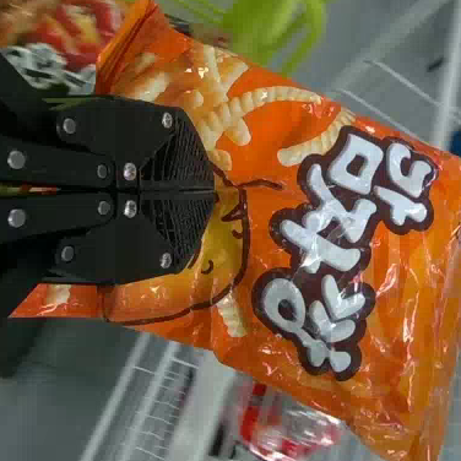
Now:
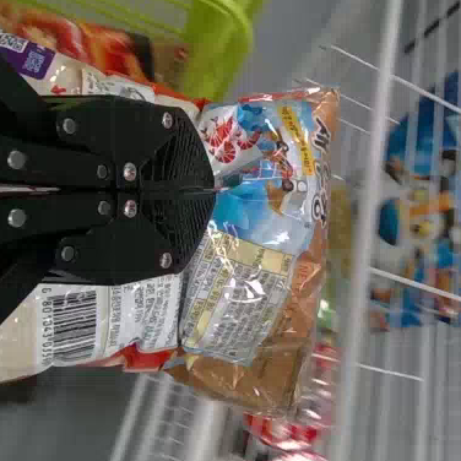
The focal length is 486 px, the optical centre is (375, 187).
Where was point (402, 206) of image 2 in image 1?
hidden
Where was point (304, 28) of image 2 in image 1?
[333, 34]
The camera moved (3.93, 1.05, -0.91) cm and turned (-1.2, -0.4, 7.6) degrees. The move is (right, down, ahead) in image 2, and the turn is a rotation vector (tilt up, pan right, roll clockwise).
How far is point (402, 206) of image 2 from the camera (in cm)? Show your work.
In image 1: hidden, so can't triangulate
Estimated depth ≈ 52.2 cm
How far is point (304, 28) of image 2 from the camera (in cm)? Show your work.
In image 1: (333, 34)
Lens distortion: small
Without the rotation = (333, 34) rotated by (1.2, 0.4, -7.6) degrees = (315, 30)
Shift in x = 315 − 304 = 11 px
Pixels from centre = 315 − 375 = -60 px
Depth = (focal length × move right − pixels from centre × move ahead) / shift = (486 × 3.93 − (-60) × (-0.91)) / 11 = (1909.98 − 54.6) / 11 = 1855.38 / 11 = 168.7 cm
